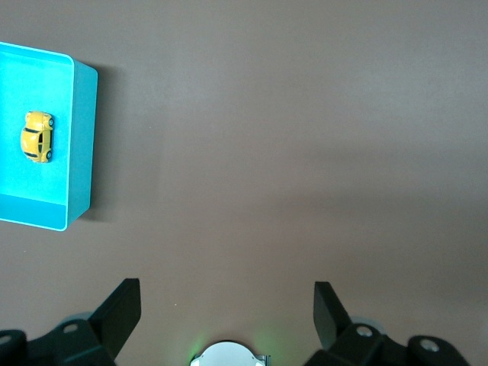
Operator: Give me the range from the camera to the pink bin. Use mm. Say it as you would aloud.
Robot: Not in view.
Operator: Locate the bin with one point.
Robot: (80, 136)
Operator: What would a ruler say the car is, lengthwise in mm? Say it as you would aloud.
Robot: One hundred two millimetres.
